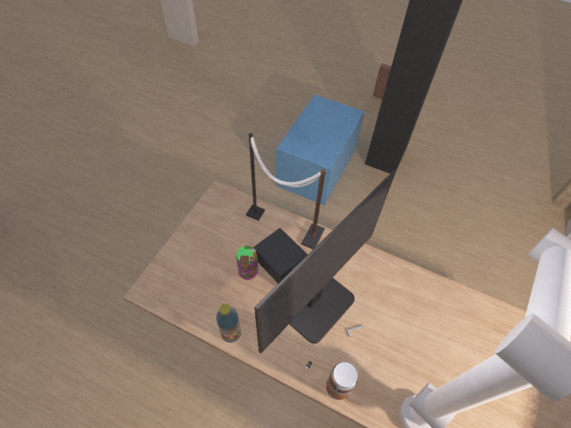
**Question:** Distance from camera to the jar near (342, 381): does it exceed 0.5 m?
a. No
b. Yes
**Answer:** b.

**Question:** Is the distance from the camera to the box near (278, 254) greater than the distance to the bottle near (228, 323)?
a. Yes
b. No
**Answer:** a.

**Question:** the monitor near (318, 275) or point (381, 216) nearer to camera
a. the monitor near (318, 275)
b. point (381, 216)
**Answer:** a.

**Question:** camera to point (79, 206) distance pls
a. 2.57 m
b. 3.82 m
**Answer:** a.

